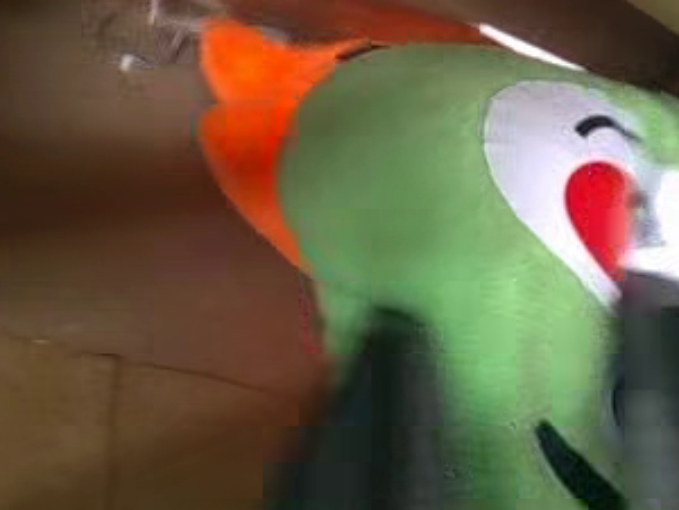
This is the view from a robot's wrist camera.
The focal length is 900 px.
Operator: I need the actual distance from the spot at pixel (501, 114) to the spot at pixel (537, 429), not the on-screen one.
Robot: The Euclidean distance from the spot at pixel (501, 114) to the spot at pixel (537, 429) measures 42 mm.
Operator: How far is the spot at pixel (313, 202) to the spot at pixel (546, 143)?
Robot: From the spot at pixel (313, 202) to the spot at pixel (546, 143) it is 34 mm.
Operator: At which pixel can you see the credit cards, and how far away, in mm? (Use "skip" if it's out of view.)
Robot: skip
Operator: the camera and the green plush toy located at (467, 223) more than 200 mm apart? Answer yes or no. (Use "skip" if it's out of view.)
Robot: no
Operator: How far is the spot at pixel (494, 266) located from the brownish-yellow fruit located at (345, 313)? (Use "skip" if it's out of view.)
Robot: skip
